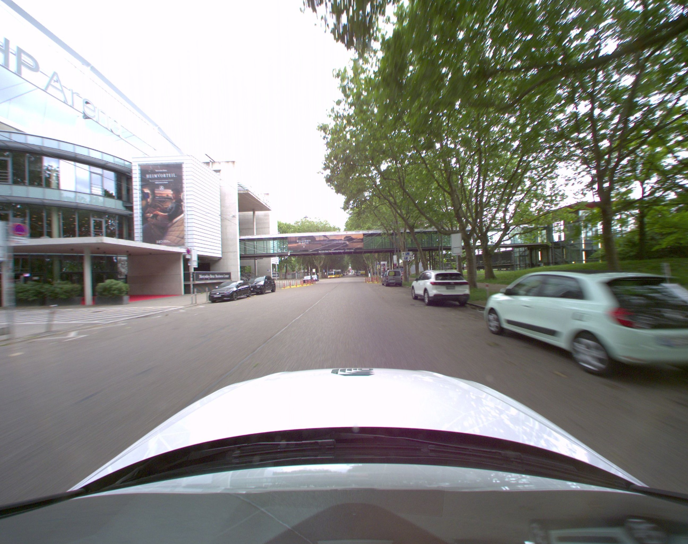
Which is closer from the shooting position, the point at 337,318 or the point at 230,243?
the point at 337,318

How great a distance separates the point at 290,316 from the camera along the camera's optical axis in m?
9.38

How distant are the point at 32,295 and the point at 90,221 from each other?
969cm

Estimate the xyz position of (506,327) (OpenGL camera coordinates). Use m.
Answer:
(3.66, -1.32, -5.97)

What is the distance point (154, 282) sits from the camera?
85.8 ft

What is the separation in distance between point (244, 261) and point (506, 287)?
50061mm

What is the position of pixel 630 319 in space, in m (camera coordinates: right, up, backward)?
(3.83, -0.66, -3.51)

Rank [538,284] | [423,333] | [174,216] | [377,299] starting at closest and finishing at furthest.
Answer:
[538,284] → [423,333] → [377,299] → [174,216]

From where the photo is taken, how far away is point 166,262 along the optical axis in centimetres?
2613

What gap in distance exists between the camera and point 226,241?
3535 centimetres

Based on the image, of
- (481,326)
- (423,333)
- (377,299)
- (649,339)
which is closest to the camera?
(649,339)

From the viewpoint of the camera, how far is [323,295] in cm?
1846

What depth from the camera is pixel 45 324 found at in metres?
11.0

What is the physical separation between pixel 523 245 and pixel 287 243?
130 ft

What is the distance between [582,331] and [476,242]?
30.3 meters

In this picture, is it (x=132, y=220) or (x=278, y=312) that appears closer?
(x=278, y=312)

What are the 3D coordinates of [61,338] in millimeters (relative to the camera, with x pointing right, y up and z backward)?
(-9165, -2122, -8219)

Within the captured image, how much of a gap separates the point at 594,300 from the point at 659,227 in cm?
2655

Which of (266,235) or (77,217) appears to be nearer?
(77,217)

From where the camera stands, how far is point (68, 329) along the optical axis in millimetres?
9774

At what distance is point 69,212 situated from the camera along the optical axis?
24.7m

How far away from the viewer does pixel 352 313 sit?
987 centimetres

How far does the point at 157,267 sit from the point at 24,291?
894 centimetres
